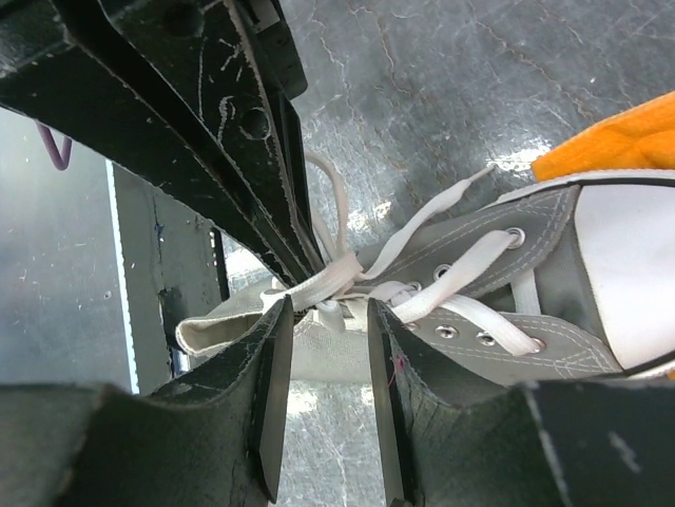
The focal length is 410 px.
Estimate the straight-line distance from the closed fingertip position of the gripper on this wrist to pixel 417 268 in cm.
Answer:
5.6

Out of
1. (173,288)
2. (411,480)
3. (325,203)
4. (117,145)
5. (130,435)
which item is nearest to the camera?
(130,435)

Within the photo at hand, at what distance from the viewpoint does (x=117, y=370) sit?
0.376 meters

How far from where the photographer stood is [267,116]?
109 mm

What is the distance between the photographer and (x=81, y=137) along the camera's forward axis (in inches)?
3.70

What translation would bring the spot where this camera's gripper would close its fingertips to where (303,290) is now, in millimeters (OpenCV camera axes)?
(-10, -7, 6)

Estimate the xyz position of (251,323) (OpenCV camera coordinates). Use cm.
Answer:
(-4.5, 3.7, 22.0)

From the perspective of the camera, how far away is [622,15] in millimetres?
186

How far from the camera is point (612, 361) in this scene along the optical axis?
15.3 centimetres

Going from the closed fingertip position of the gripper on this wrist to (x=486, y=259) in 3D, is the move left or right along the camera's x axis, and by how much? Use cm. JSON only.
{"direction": "right", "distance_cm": 5.9}

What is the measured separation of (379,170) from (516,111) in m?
0.080

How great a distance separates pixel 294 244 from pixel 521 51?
0.528 feet

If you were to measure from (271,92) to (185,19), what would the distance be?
58 millimetres

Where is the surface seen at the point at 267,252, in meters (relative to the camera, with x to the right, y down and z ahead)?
(-0.023, -0.001, 0.142)

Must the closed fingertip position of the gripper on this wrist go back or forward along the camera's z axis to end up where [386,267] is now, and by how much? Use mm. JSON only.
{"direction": "forward", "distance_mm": 41}

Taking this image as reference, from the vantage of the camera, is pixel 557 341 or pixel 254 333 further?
pixel 557 341

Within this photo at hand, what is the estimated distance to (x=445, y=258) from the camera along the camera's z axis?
0.181 metres

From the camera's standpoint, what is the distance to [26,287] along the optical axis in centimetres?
47.7

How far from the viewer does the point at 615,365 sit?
154 mm

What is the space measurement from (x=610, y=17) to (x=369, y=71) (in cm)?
12.4

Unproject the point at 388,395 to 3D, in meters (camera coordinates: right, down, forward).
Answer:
(0.012, 0.032, 0.094)

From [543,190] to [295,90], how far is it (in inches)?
4.37

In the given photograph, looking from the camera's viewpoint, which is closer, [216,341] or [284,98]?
[284,98]

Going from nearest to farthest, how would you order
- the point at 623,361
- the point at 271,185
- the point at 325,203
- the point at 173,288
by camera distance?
1. the point at 271,185
2. the point at 623,361
3. the point at 325,203
4. the point at 173,288

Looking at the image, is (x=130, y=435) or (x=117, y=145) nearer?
(x=130, y=435)

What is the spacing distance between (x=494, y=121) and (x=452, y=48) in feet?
0.165

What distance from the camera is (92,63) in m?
0.079
